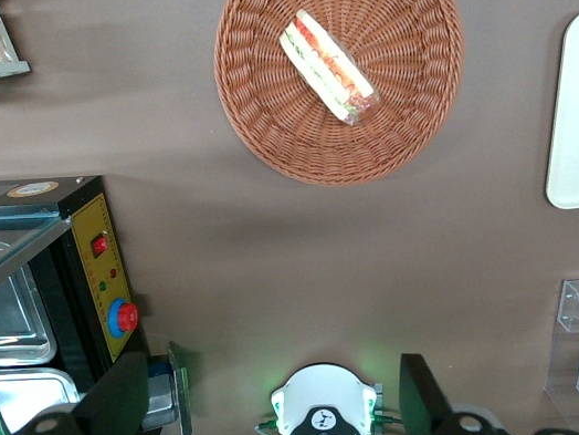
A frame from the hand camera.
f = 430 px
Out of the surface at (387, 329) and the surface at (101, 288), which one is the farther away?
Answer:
The surface at (387, 329).
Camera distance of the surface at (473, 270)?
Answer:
Roughly 66.1cm.
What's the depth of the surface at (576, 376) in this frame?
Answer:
Roughly 72.7cm.
